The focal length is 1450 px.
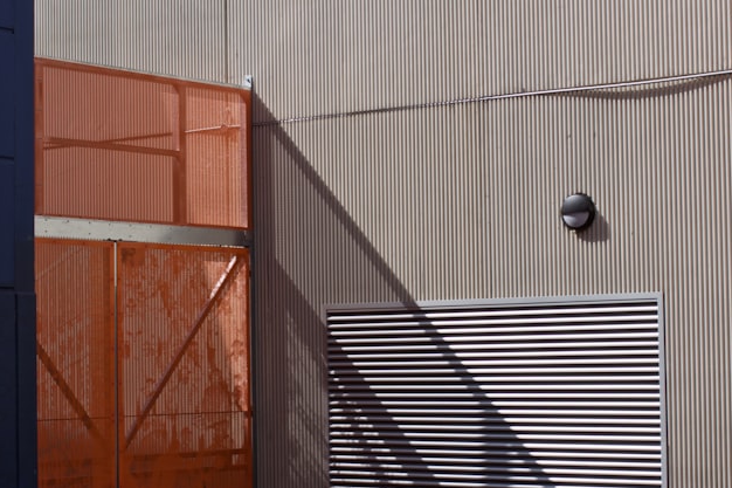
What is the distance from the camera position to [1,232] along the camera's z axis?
9310 mm

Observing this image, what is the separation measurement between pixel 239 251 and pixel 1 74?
324 cm

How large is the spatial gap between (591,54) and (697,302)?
6.49ft

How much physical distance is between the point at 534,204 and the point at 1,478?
14.2 ft

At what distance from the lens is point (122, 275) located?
36.5 ft

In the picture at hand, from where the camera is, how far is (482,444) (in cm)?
1089

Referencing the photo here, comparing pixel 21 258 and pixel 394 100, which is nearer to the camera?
pixel 21 258

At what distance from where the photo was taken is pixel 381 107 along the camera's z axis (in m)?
11.6

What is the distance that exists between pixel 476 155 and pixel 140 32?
143 inches

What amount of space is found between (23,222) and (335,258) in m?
3.06

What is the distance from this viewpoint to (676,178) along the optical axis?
10.2m

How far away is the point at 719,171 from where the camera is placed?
1003cm

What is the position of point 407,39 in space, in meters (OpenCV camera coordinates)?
(0.33, -1.62, 11.51)

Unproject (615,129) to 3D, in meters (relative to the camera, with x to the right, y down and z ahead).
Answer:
(1.79, -0.82, 10.48)

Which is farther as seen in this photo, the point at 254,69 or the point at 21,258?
the point at 254,69

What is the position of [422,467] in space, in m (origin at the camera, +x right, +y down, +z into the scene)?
(0.44, 1.73, 11.21)

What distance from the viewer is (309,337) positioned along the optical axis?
11862 millimetres

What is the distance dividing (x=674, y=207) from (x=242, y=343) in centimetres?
387

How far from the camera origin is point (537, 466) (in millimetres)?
10611

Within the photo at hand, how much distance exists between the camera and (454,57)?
11.3 meters
